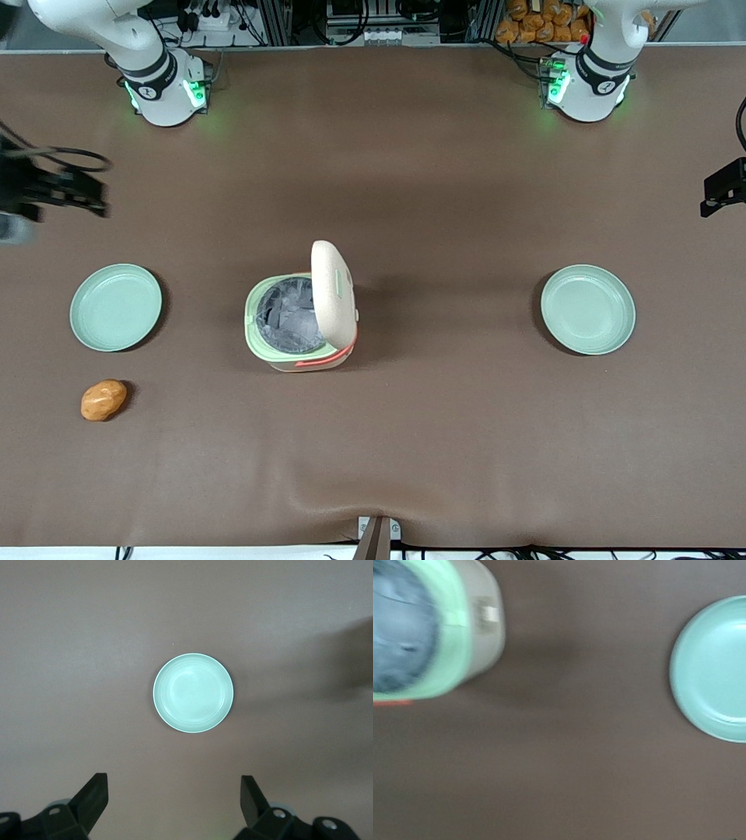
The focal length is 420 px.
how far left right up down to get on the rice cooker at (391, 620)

22 cm left and 9 cm up

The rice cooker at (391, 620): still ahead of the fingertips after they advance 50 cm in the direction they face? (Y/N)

N

